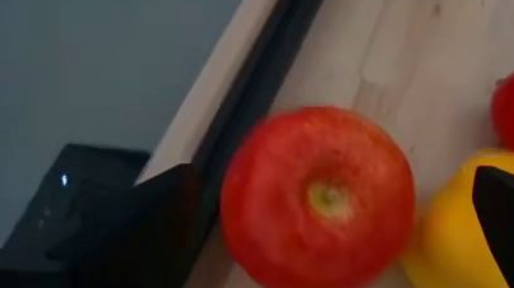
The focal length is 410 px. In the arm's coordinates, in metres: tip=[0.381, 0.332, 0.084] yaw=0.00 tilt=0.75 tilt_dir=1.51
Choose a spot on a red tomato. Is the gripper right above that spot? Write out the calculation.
Red tomato: at (319, 180)
Where the gripper would land: (334, 203)
Gap right in the picture ~ -0.005 m
Gap up in the picture ~ 0.007 m
Picture right, in the arm's axes = (cos(yaw), sin(yaw)) = (cos(0.00), sin(0.00)) = (1.000, 0.000)
Picture up, in the arm's axes = (-sin(yaw), cos(yaw)) = (0.000, 1.000)
Move = gap right * picture right + gap up * picture up = -0.005 * (1.000, 0.000) + 0.007 * (0.000, 1.000) = (-0.005, 0.007) m
Target = tip + move = (0.381, 0.332) + (-0.005, 0.007) = (0.376, 0.339) m
Length of the move = sqrt((-0.005)**2 + 0.007**2) = 0.009 m
Lined up (within 0.02 m)? 0.009 < 0.02, so yes
